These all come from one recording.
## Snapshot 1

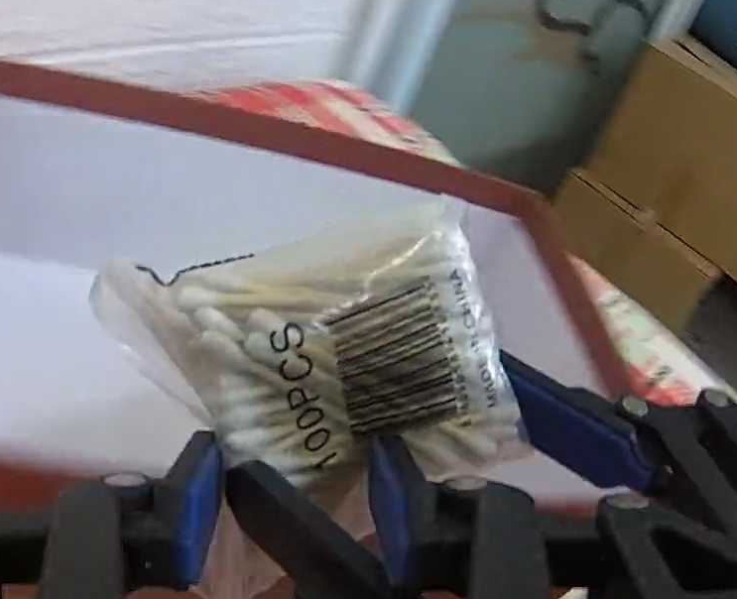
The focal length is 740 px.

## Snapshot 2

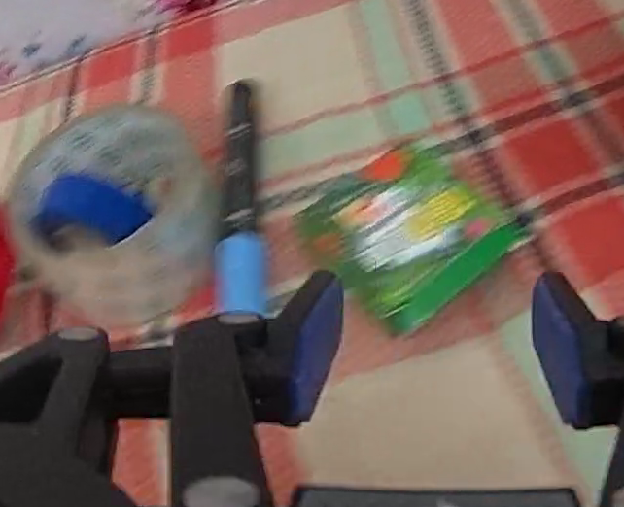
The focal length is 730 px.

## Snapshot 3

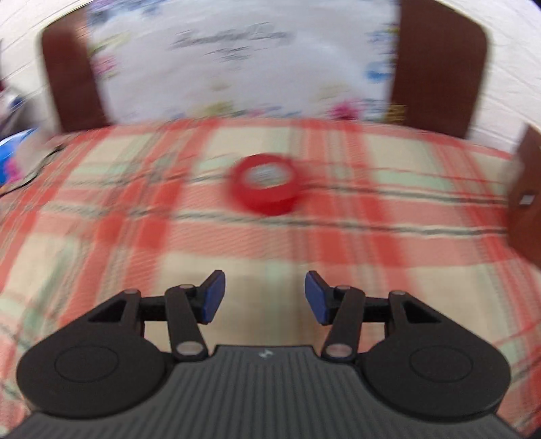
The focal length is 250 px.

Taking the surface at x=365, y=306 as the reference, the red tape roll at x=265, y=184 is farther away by 12.4 centimeters.
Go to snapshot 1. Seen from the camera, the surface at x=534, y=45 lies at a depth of 98.3 centimeters.
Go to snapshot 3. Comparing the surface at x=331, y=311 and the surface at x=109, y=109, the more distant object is the surface at x=109, y=109.
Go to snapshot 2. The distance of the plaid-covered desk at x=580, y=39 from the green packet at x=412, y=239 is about 14.2 centimeters.
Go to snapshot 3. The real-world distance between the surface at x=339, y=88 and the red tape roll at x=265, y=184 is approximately 22.2 centimeters.
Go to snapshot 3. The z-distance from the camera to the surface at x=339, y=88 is 32.1 centimeters.
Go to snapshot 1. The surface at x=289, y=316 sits 14.2 centimeters from the camera.
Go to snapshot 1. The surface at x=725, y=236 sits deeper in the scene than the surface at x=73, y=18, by 70.7 centimeters.
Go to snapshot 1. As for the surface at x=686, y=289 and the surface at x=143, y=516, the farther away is the surface at x=686, y=289.
